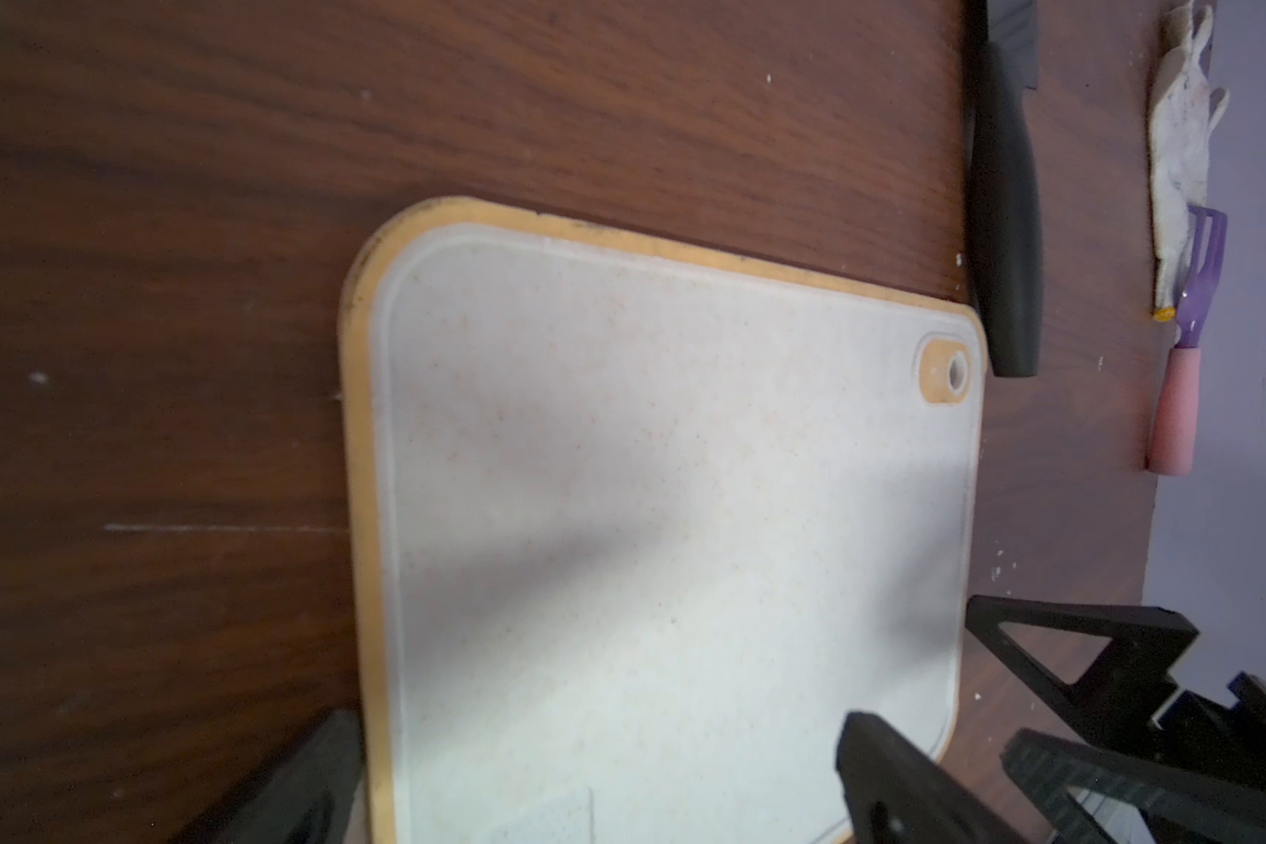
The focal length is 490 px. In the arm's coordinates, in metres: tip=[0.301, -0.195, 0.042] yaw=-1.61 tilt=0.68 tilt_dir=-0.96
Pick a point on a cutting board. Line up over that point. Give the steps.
Cutting board: pixel (661, 436)
Where the gripper would land: (543, 662)
Error right in the picture ≈ 0.033 m
Error up in the picture ≈ 0.048 m
Picture right, in the arm's axes = (cos(yaw), sin(yaw)) = (cos(-1.61), sin(-1.61)) = (-0.039, -0.999)
Picture up, in the arm's axes = (-sin(yaw), cos(yaw)) = (0.999, -0.039)
Move = error right × picture right + error up × picture up = 0.033 × (-0.039, -0.999) + 0.048 × (0.999, -0.039) = (0.047, -0.035) m
Target = tip + move = (0.301, -0.195) + (0.047, -0.035) = (0.348, -0.230) m
Length of the move = √(0.047² + (-0.035)²) = 0.059 m
Lined up already (within 0.02 m)? 0.059 ≥ 0.02, so no
